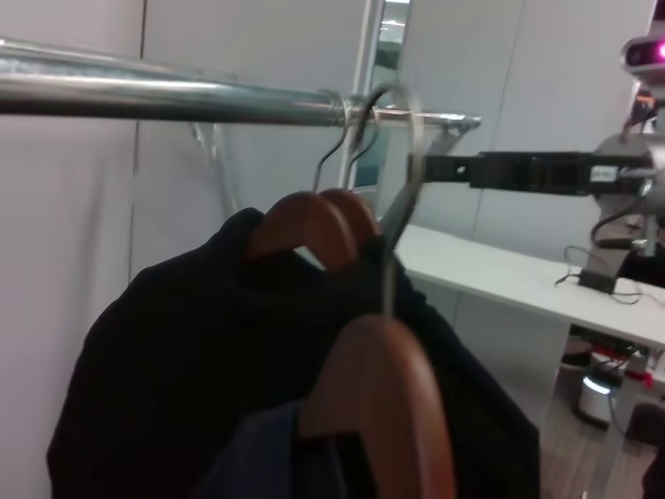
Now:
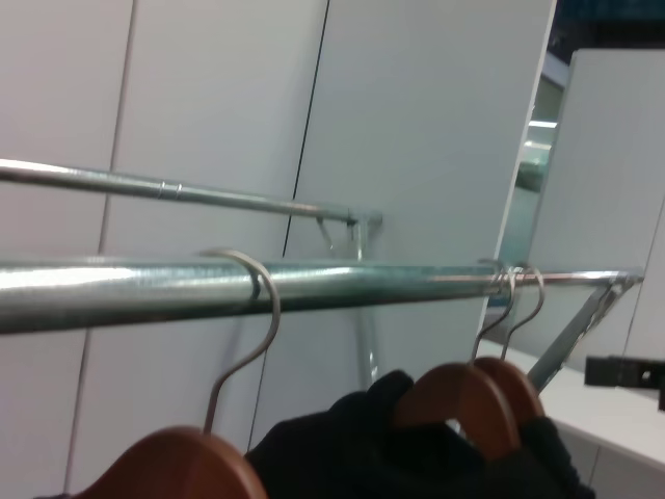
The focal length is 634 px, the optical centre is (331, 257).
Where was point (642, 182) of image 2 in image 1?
[492, 45]
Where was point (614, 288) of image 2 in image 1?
[451, 131]
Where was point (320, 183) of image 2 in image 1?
[169, 44]
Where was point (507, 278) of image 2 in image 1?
[342, 108]
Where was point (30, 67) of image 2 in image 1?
out of view
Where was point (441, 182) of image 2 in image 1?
[294, 38]
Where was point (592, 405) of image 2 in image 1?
[449, 259]
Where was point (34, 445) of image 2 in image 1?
out of view
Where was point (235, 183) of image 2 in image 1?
[72, 44]
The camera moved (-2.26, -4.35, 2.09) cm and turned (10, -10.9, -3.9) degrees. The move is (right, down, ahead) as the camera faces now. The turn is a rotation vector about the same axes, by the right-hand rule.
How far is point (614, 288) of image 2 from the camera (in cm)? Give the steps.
In image 1: (451, 131)
Lens distortion: small
With the camera's turn undone = (451, 131) rotated by (-10, 10.9, 3.9) degrees = (584, 253)
Disparity in y = 253 - 288 = -35 px
Pixels from centre = 253 - 257 = -4 px
Depth = (focal length · move down - pixels from centre · move ahead) / disparity = (634 · (-4.35) - (-4) · 2.09) / (-35) = (-2757.9 - (-8.36)) / (-35) = -2749.54 / (-35) = 78.6 cm
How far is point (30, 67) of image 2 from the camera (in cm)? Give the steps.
In image 1: out of view, so can't triangulate
Estimated depth ≈ 77.5 cm
